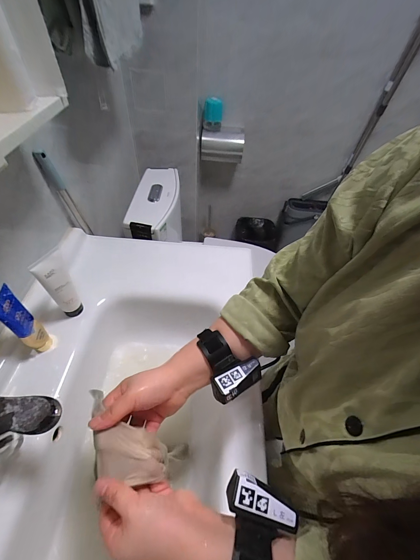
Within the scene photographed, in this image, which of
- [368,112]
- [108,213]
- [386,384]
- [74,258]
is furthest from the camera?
[368,112]

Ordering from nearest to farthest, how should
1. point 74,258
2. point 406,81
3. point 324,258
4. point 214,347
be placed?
point 324,258 → point 214,347 → point 74,258 → point 406,81

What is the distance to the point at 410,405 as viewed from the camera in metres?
0.203

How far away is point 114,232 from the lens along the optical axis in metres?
1.069

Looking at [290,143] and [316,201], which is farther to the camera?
[316,201]

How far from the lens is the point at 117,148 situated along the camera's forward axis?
3.161 feet

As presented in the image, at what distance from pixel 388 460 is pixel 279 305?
203mm

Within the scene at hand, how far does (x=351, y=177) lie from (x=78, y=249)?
1.979ft

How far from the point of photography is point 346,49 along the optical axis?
1070mm

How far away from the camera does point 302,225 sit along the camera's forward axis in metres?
1.537

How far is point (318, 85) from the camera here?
3.732 feet

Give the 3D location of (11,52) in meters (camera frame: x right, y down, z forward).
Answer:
(-0.250, -0.287, 0.325)

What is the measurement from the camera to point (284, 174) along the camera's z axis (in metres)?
1.471

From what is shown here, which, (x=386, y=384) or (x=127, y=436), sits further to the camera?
(x=127, y=436)

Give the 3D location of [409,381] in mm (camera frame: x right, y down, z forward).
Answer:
(152, 78, 197)

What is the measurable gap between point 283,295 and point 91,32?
55.2 cm

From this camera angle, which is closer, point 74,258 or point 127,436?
point 127,436

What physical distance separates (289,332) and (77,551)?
1.632ft

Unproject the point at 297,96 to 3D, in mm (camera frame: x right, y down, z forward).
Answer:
(423, -880, 1239)

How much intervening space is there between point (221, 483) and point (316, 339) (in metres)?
0.306

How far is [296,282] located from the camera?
0.331 m

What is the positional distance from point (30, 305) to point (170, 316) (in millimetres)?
289

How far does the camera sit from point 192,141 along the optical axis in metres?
1.255
